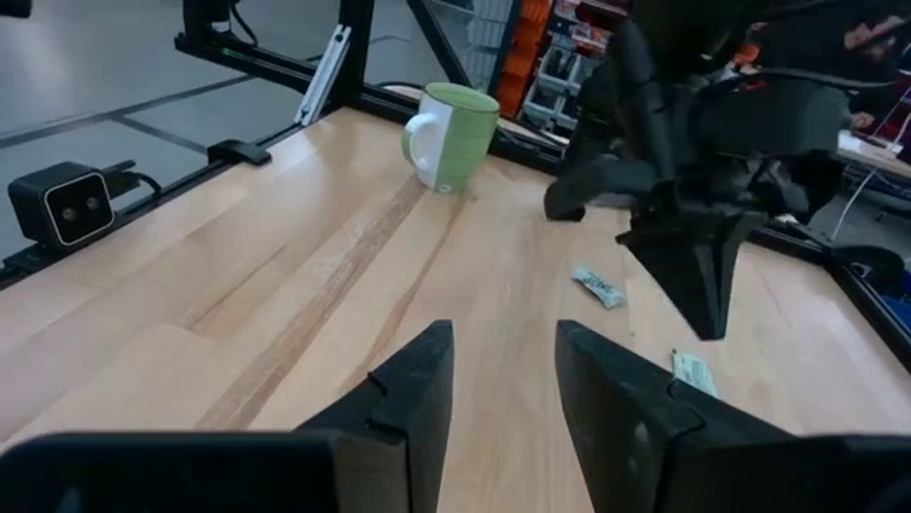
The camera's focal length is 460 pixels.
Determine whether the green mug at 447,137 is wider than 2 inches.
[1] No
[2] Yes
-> 2
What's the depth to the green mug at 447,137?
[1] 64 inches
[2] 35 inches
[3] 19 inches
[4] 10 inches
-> 3
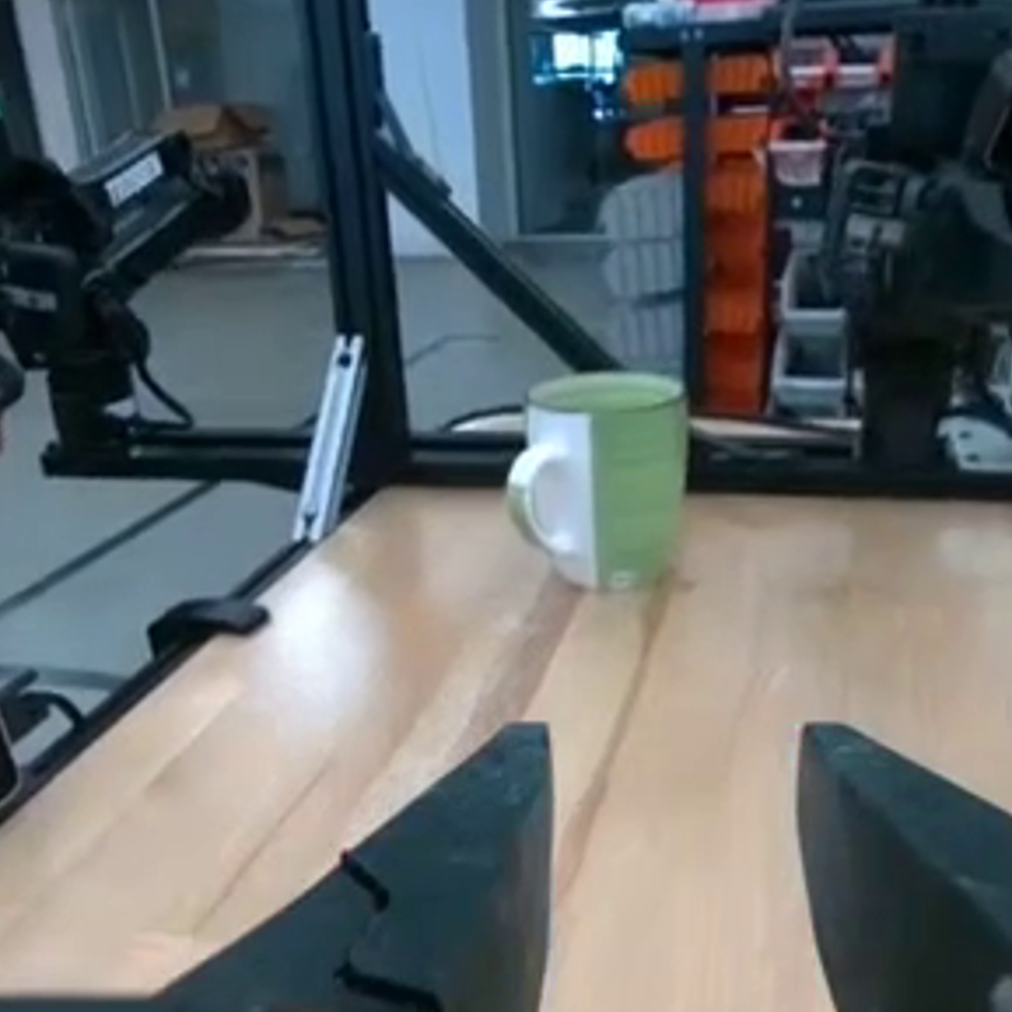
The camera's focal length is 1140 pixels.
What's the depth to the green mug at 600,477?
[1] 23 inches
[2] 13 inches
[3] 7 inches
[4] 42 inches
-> 1
